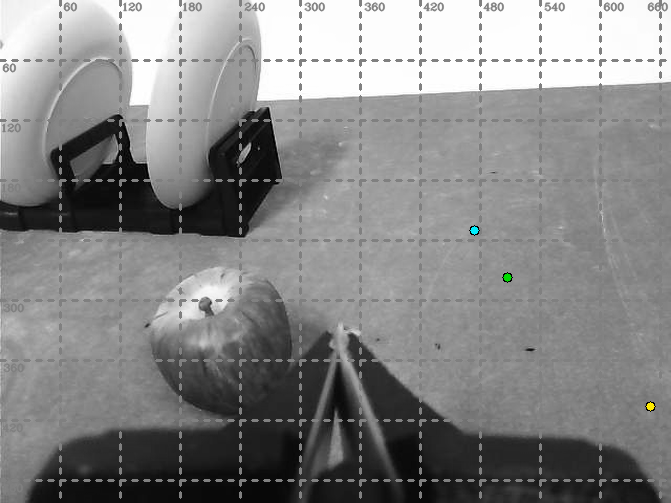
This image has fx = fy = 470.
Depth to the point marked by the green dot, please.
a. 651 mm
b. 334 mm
b
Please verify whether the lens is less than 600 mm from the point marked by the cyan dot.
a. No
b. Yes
b
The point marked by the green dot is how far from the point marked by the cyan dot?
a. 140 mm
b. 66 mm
b
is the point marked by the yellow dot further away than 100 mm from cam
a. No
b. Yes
b
